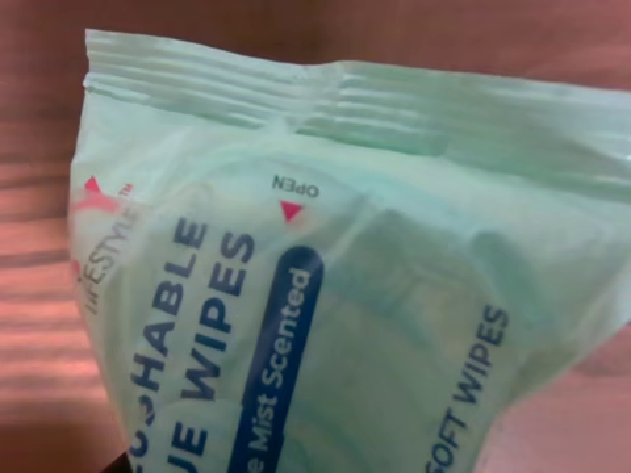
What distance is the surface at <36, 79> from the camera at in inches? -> 3.9
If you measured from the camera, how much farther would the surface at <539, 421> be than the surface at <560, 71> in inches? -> 1.3
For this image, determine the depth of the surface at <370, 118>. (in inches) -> 4.3
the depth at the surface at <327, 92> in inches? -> 4.2
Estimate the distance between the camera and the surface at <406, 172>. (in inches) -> 4.3
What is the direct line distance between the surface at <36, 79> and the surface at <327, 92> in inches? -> 2.9
